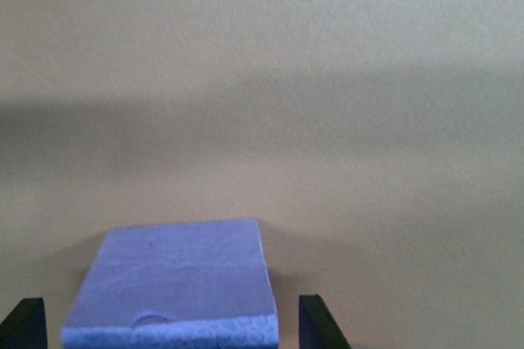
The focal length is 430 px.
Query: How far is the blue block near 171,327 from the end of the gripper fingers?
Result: ~54 mm
